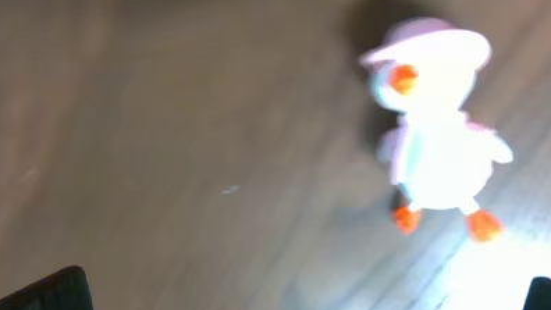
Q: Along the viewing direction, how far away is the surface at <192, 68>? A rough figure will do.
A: Around 29cm
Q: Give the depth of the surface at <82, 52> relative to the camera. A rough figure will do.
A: Around 29cm
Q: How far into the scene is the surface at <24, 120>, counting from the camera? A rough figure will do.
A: Around 30cm
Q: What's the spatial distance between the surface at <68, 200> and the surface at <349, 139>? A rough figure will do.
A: Around 19cm
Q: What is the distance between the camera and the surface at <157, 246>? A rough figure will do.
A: Around 31cm
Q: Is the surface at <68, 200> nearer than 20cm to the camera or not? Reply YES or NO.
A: NO
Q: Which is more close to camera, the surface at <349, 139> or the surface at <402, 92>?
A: The surface at <402, 92>
